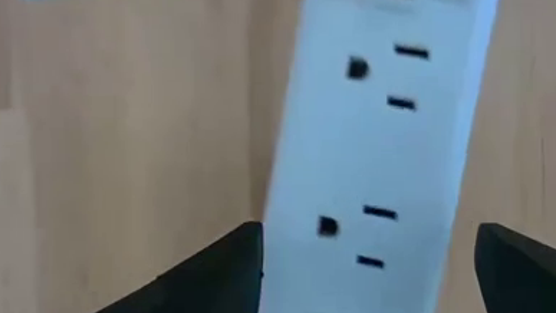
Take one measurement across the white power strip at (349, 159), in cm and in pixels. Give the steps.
Actual span ≈ 4.5 cm
Edge pixels: (277, 148), (462, 176)
Apparent span = sqrt((462 - 277)^2 + (176 - 148)^2) = 187 px
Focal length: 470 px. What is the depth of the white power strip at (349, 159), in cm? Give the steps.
Depth = focal length * actual span / apparent span = 470 * 4.5 / 187 = 11.3 cm
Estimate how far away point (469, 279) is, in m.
0.095
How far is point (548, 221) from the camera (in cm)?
15.7
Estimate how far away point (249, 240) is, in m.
0.091
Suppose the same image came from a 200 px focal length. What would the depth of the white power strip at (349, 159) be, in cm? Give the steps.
Depth = focal length * actual span / apparent span = 200 * 4.5 / 187 = 4.8 cm
